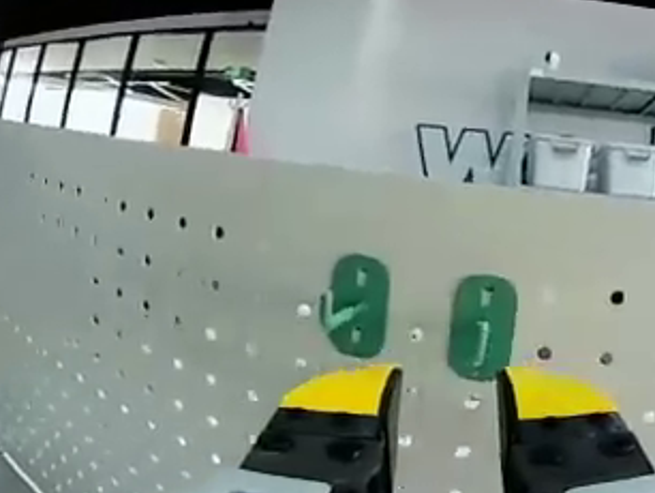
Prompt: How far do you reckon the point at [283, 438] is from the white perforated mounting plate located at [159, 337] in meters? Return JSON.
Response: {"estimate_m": 0.19}

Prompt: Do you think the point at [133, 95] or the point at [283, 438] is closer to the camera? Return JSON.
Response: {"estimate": "point at [283, 438]"}

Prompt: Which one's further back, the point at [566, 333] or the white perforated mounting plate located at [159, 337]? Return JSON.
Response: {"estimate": "white perforated mounting plate located at [159, 337]"}

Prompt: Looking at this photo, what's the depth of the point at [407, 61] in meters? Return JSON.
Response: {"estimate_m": 2.62}

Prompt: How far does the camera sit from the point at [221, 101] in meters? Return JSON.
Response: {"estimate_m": 3.79}

